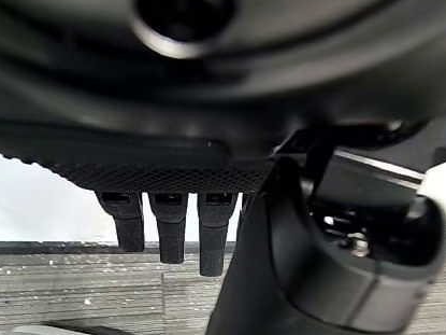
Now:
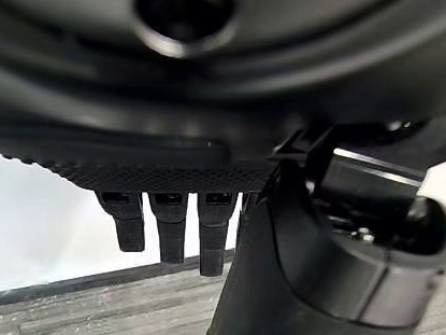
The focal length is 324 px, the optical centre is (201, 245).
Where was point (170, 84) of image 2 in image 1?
on the gripper
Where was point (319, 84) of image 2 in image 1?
on the gripper
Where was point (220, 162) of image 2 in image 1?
on the gripper
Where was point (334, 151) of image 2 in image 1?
on the gripper
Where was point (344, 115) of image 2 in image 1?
on the gripper
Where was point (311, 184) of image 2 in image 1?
on the gripper
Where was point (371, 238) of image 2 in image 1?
on the gripper
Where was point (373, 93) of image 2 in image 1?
on the gripper
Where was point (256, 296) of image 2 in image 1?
on the gripper
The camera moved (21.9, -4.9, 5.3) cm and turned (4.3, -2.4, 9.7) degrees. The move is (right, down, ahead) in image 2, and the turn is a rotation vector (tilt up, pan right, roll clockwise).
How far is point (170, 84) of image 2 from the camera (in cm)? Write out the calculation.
Match in image 1: it moves with the camera, so can't triangulate
Estimated depth ~ 5.0 cm
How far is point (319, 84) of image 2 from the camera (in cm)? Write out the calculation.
Match in image 1: it moves with the camera, so can't triangulate
Estimated depth ~ 4.8 cm
